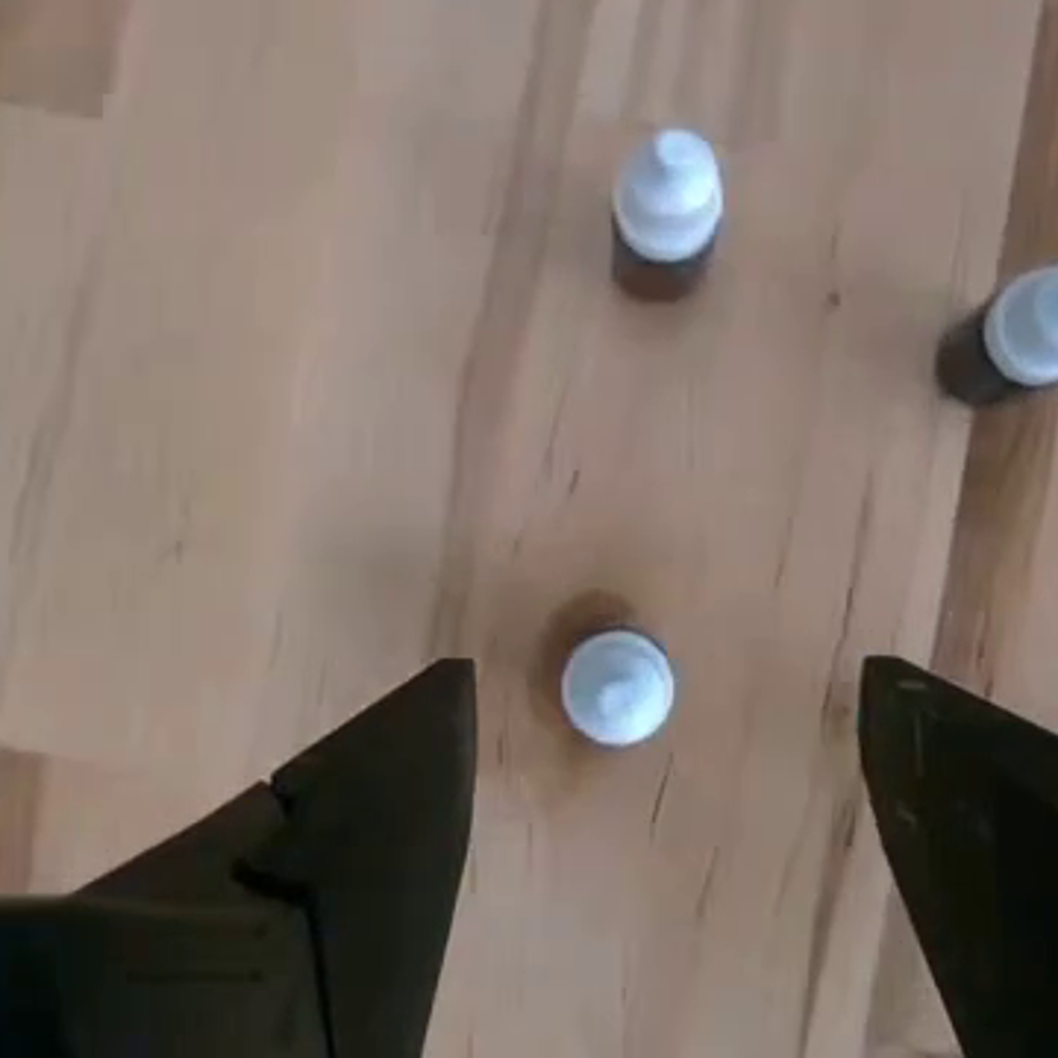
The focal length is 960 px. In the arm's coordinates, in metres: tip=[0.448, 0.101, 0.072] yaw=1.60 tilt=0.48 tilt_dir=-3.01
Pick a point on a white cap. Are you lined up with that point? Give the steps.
White cap: at (615, 680)
Spot straight below the gripper: (675, 684)
Error right in the picture ≈ -0.009 m
Error up in the picture ≈ 0.000 m
Picture right, in the arm's axes = (cos(yaw), sin(yaw)) = (cos(1.60), sin(1.60)) = (-0.029, 1.000)
Picture up, in the arm's axes = (-sin(yaw), cos(yaw)) = (-1.000, -0.029)
Move = error right × picture right + error up × picture up = -0.009 × (-0.029, 1.000) + 0.000 × (-1.000, -0.029) = (0.000, -0.009) m
New position = tip + move = (0.448, 0.101) + (0.000, -0.009) = (0.448, 0.092) m
Length of the move = √(0.000² + (-0.009)²) = 0.009 m
Lined up (within 0.02 m)? 0.009 < 0.02, so yes
